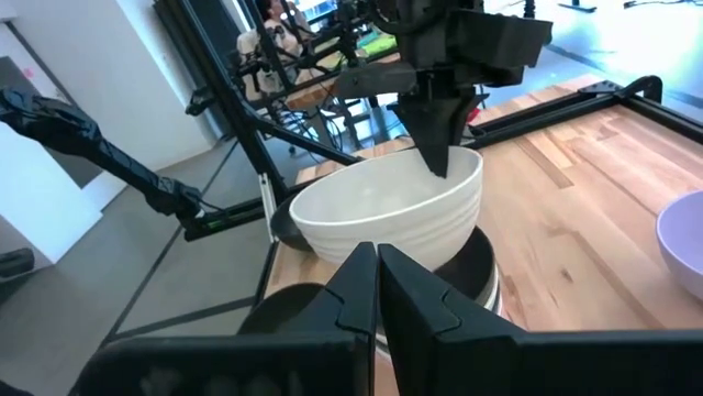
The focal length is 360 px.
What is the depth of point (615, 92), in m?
0.697
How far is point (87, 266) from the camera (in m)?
3.277
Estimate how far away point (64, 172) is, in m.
3.759
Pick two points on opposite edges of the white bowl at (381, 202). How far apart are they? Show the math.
True size ≈ 14.7 cm
Opposite edges: (290, 207), (478, 207)
Size in pixels = 478 - 290 = 188 px
